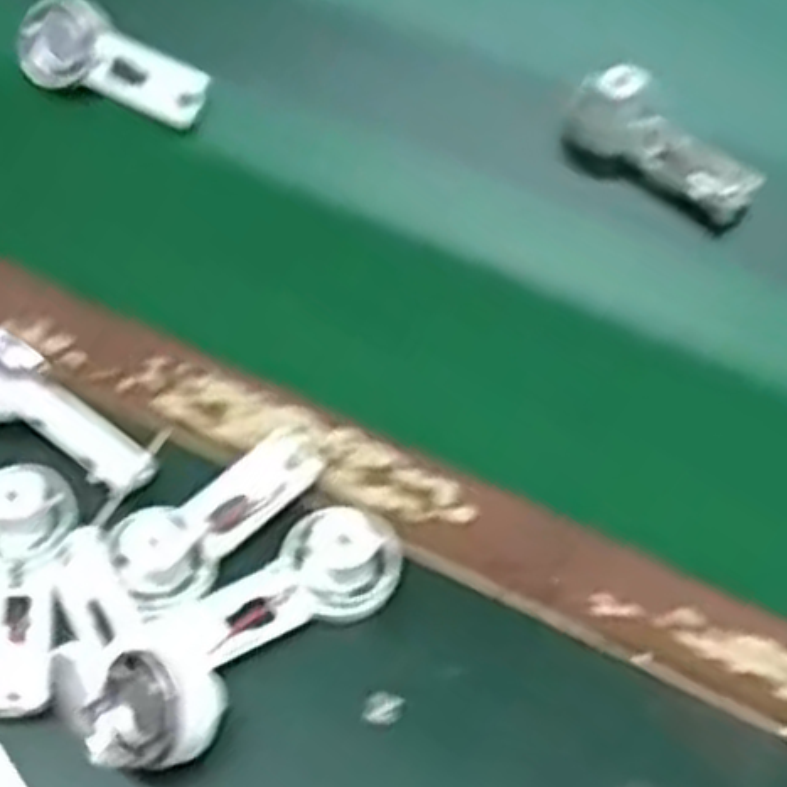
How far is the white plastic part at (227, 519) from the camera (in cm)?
45.2
